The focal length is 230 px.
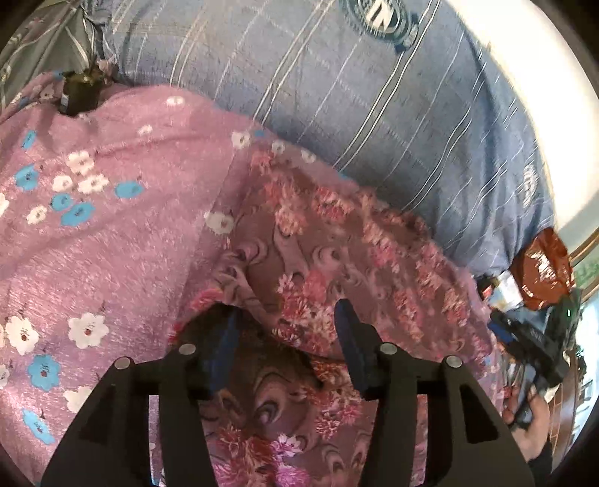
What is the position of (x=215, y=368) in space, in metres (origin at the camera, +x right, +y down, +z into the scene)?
(-0.026, 0.042, 0.068)

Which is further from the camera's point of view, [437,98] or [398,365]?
[437,98]

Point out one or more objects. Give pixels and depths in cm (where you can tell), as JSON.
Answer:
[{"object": "red-brown packet", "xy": [542, 270]}, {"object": "blue plaid pillow", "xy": [374, 112], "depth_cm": 27.0}, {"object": "small garment", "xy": [318, 262]}, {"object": "pink flowered blanket", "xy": [112, 262], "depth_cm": 11.2}]

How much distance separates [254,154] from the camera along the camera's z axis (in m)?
0.23

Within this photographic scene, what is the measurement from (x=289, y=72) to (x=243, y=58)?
67 millimetres

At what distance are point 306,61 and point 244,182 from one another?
7.79 inches

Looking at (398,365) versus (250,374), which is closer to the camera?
(398,365)

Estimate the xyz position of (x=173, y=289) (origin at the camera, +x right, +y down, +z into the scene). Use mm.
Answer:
(-74, 26, 127)

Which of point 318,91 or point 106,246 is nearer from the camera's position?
point 106,246

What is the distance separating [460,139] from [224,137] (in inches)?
13.94

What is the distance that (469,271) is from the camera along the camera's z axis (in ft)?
1.48

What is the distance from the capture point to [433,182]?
323 mm

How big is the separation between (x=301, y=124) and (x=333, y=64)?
101 millimetres

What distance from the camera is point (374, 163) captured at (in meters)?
0.32

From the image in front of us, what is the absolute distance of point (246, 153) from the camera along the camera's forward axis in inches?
9.01

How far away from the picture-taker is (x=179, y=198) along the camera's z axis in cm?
15.9

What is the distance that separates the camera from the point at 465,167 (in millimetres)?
292

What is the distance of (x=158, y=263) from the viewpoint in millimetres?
129
